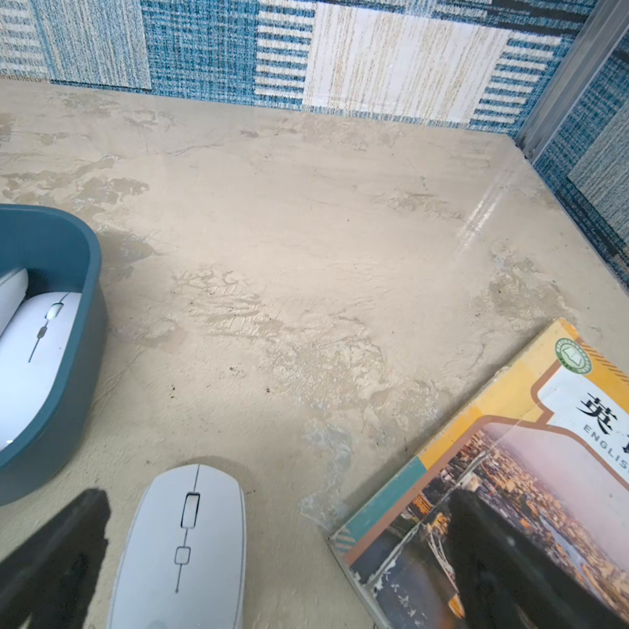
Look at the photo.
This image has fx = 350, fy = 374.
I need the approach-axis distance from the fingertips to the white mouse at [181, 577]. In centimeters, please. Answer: About 2.9 centimeters along the axis.
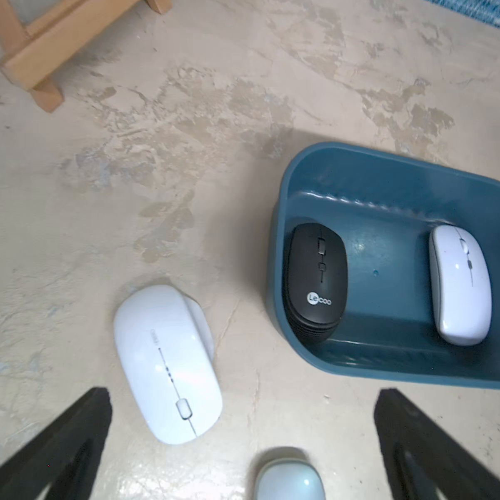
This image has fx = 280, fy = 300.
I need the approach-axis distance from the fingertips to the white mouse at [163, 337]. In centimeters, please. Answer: About 8.6 centimeters along the axis.
